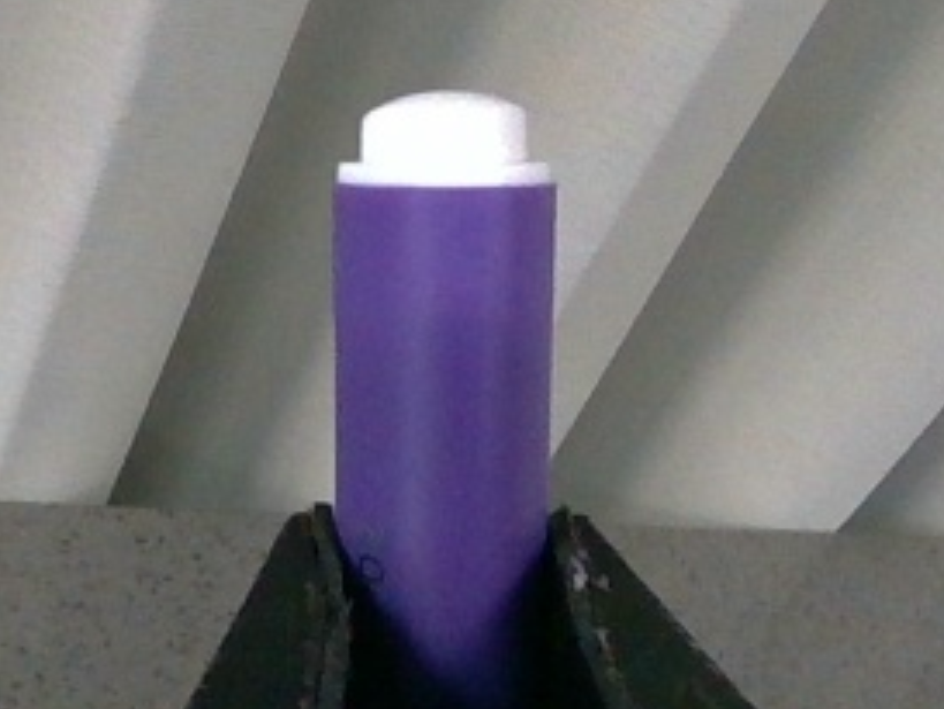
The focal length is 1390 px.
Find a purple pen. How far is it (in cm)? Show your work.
Pixel: (444, 216)
Endpoints: (359, 591), (532, 591)
Apparent span = 532 − 359 = 173 px
Actual span ≈ 1.1 cm
Depth = focal length × actual span / apparent span = 1390 × 1.1 / 173 = 8.8 cm
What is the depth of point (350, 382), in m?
0.09
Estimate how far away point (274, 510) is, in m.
0.47
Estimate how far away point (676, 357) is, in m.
0.51
